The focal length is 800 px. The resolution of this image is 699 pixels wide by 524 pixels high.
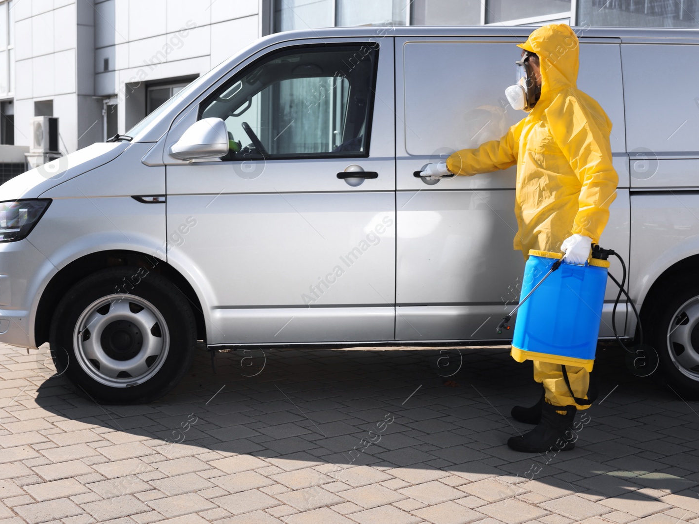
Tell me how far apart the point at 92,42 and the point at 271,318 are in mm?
15843

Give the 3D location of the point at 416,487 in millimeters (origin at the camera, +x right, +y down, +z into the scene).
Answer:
(305, 1031, 3641)

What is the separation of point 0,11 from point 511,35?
23.2 meters

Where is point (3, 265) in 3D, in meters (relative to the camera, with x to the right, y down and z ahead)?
(-1.98, 0.02, 4.55)

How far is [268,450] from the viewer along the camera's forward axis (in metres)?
4.11

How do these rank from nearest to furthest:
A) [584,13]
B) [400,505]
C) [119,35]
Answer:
[400,505] → [584,13] → [119,35]

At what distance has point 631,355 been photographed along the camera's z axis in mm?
5064

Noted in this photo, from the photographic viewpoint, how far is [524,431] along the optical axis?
4487 mm

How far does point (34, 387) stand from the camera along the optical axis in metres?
5.21

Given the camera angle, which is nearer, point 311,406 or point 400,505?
point 400,505

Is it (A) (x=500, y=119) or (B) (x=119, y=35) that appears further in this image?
(B) (x=119, y=35)

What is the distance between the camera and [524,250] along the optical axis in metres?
4.30

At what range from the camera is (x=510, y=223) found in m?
4.69

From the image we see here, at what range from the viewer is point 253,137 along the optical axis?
183 inches

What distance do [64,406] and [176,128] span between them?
5.90ft

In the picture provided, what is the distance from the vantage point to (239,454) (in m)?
4.05

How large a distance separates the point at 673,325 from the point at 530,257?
1448mm

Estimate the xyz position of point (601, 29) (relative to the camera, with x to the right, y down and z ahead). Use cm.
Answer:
(152, -141, 482)

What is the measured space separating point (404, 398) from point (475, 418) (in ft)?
1.83

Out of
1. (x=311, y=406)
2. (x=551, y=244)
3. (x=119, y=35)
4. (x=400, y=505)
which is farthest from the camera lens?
(x=119, y=35)

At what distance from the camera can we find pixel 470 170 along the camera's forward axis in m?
4.54

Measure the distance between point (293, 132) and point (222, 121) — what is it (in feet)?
1.37

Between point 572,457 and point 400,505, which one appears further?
point 572,457
